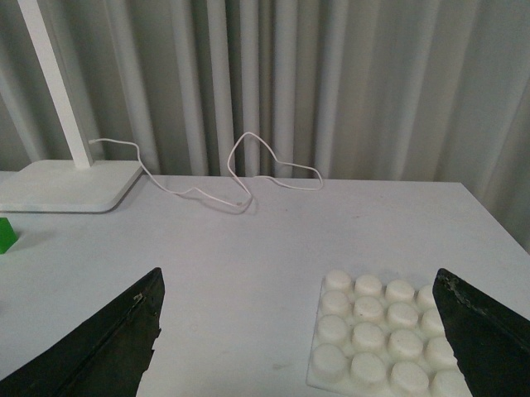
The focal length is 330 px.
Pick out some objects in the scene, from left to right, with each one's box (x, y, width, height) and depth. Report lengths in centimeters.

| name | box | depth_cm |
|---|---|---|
| green block | [0, 218, 17, 36] | 41.8 |
| white stand | [0, 160, 142, 53] | 52.7 |
| white muffin tray | [306, 270, 165, 127] | 29.5 |

